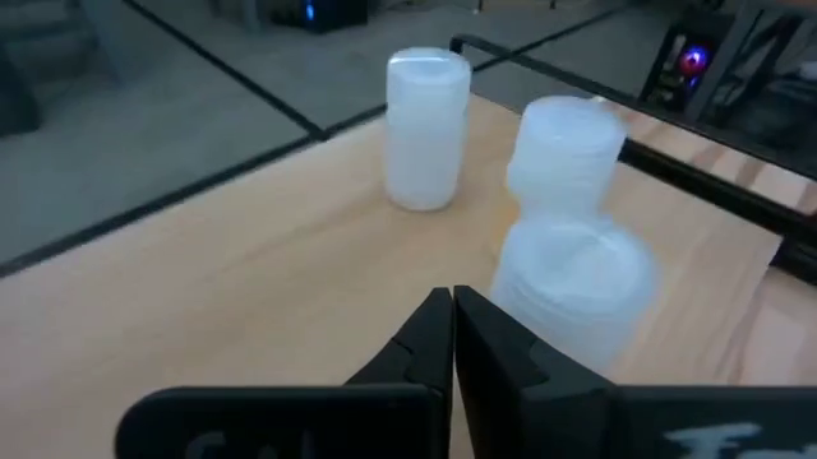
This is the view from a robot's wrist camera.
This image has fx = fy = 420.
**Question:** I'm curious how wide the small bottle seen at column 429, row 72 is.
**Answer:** around 3.1 cm

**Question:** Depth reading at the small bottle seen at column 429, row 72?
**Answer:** around 15.3 cm

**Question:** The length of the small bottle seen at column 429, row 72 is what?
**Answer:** around 6.6 cm

